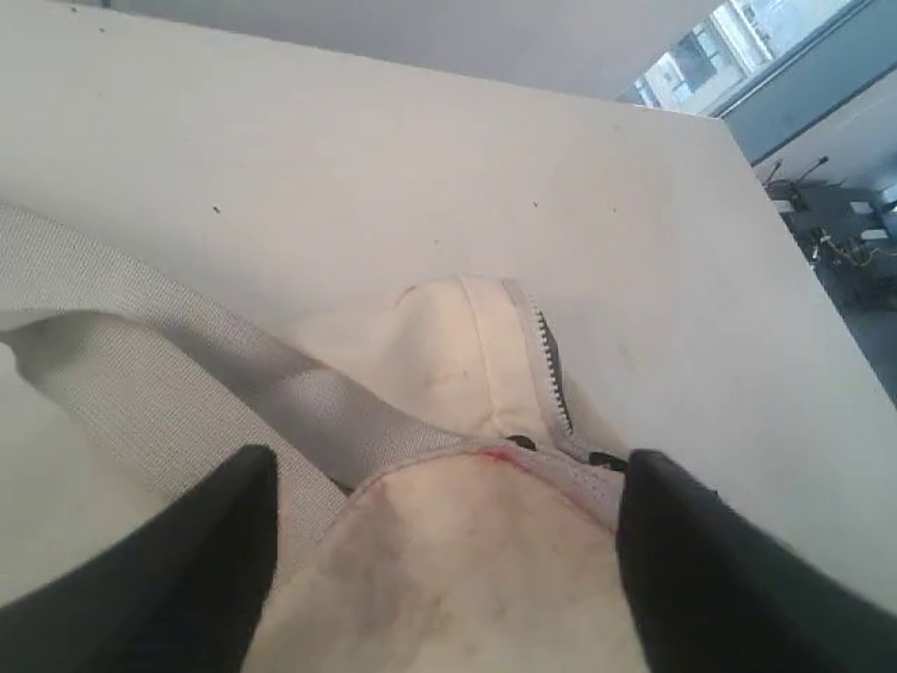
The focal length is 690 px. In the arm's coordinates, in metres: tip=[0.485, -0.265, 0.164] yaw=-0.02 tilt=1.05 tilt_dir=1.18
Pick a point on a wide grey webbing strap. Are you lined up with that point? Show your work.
Wide grey webbing strap: pixel (170, 379)
Going straight down, the gripper lands at: (195, 620)
Gap right in the image ≈ -0.026 m
Gap up in the image ≈ 0.082 m
Image right, in the arm's axes = (cos(yaw), sin(yaw)) = (cos(-0.02), sin(-0.02)) = (1.000, -0.020)
Image up, in the arm's axes = (-sin(yaw), cos(yaw)) = (0.020, 1.000)
Move = gap right × image right + gap up × image up = -0.026 × (1.000, -0.020) + 0.082 × (0.020, 1.000) = (-0.024, 0.083) m
New position = tip + move = (0.485, -0.265) + (-0.024, 0.083) = (0.461, -0.182) m
Length of the move = √((-0.024)² + 0.083²) = 0.086 m
Lined up (within 0.02 m)? 0.086 ≥ 0.02, so no
